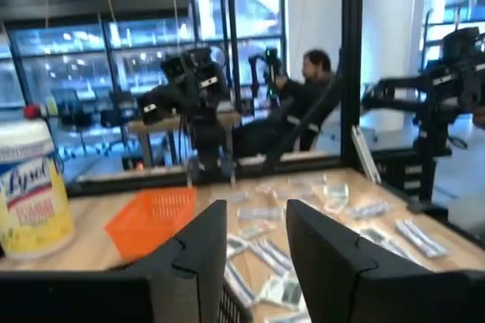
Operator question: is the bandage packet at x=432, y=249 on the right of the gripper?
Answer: Yes
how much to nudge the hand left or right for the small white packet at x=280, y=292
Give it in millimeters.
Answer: 48 mm to the right
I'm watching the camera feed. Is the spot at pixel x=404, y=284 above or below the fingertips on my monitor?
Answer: Below
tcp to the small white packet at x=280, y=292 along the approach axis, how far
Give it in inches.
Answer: 7.0 in
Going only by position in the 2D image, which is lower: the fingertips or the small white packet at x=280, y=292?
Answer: The small white packet at x=280, y=292
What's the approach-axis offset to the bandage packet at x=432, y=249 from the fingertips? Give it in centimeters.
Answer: 23.7 cm
